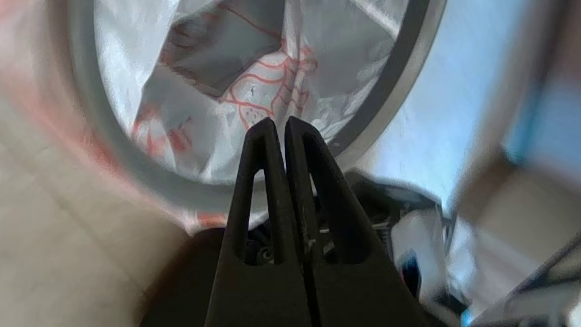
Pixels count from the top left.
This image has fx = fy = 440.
Looking through the camera, the surface at x=94, y=185 is about 523 mm away.
The surface at x=38, y=148 is at a depth of 453 mm.
The surface at x=450, y=150 lies at roughly 1160 mm from the camera.
Seen from the camera, the surface at x=120, y=159 lies at a depth of 205 mm.
Seen from the camera, the surface at x=470, y=146 lies at a depth of 1243 mm.
